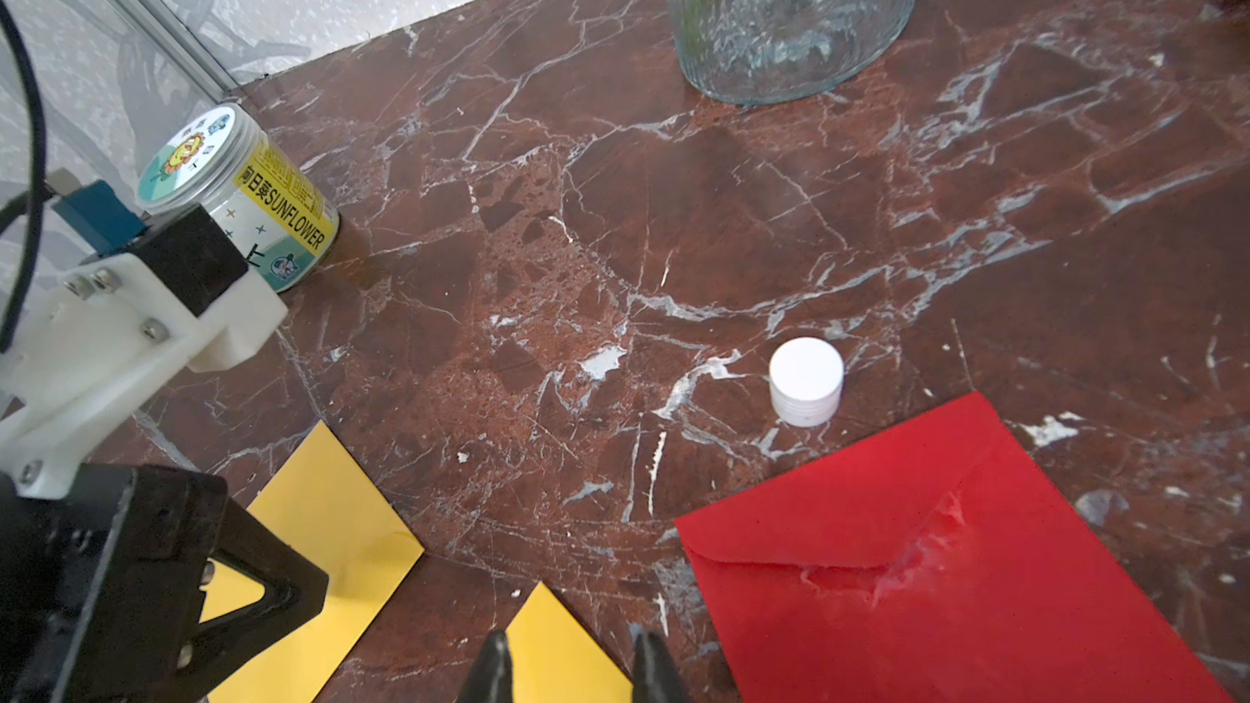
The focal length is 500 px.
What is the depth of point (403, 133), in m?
0.400
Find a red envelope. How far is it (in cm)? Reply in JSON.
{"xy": [957, 661], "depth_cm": 13.9}
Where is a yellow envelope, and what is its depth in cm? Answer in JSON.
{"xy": [321, 506], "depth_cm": 25.1}
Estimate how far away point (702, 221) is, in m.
0.249
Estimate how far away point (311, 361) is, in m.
0.310
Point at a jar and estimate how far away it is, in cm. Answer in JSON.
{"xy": [218, 165], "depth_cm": 29.4}
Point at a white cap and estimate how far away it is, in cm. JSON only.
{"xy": [804, 368], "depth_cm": 17.4}
